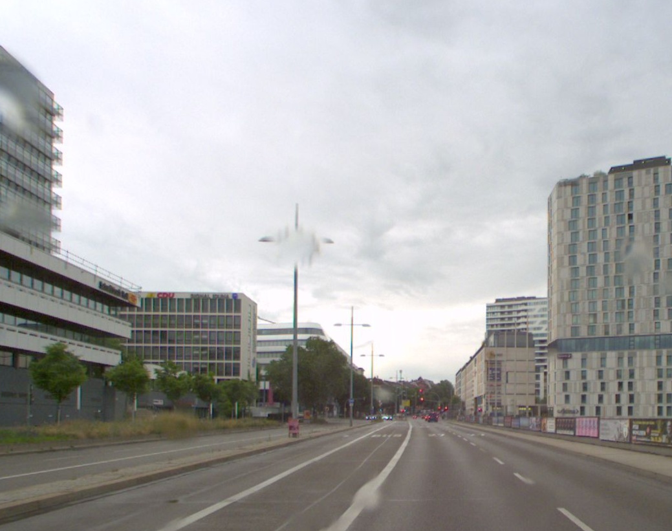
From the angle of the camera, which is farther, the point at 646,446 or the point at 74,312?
the point at 74,312

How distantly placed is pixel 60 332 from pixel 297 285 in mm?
56678

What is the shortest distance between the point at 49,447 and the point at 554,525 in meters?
31.2

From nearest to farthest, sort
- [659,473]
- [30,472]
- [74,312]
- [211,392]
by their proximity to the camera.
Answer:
[659,473] < [30,472] < [211,392] < [74,312]

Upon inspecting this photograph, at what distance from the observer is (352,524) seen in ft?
26.8

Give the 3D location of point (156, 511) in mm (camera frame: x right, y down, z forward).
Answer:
(-2856, 3913, 10133)

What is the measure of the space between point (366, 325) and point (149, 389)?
106 feet

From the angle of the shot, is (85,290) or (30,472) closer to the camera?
(30,472)

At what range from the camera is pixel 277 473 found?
53.5ft

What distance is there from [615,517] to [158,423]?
44639 millimetres

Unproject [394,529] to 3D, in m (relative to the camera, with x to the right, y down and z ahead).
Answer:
(0.76, 3.36, 7.68)

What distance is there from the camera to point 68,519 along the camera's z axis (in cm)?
974

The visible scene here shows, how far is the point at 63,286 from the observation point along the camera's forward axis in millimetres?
77704

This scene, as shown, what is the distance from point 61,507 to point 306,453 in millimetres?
14033

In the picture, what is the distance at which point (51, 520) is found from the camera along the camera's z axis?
31.6 ft

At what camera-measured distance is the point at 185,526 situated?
29.1 ft

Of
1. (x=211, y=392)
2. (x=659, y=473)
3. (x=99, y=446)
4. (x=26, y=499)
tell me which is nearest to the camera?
(x=26, y=499)

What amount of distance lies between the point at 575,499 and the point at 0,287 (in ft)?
209

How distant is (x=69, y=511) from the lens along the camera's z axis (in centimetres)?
1054

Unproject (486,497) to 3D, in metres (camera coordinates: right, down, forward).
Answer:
(2.66, 3.99, 10.32)

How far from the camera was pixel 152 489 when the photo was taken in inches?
529

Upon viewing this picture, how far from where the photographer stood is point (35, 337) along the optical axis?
69.6 meters

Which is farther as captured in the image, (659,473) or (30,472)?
(30,472)
